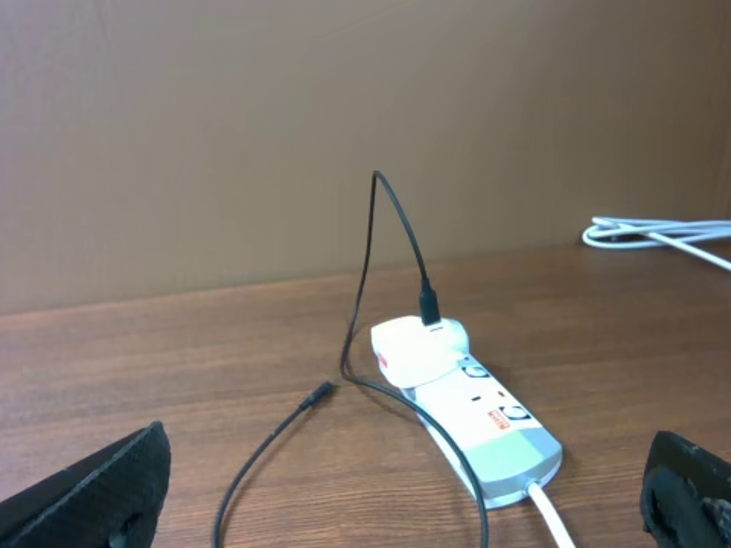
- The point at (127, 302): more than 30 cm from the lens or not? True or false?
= true
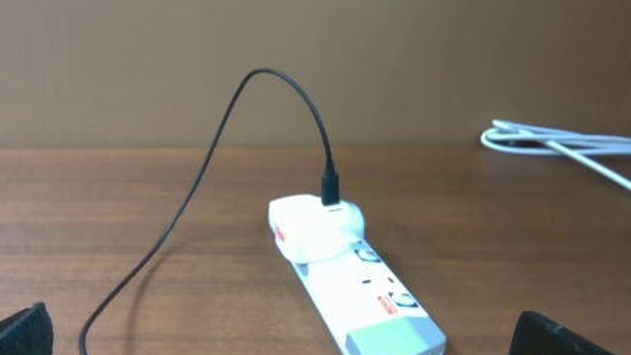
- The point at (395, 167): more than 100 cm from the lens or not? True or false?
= false
